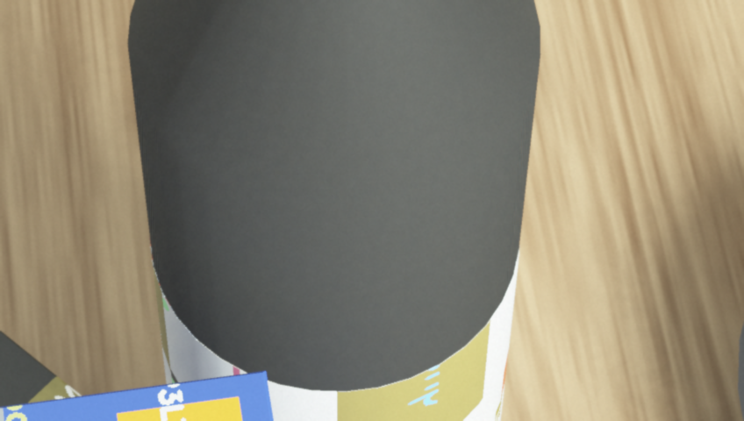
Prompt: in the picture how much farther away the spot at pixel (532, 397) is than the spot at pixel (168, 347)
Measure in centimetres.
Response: 14.0

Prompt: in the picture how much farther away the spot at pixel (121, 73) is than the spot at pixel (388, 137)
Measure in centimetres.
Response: 31.0

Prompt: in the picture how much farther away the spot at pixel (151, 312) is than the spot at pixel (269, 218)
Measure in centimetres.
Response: 24.9

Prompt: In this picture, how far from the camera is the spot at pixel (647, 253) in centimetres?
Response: 79.4

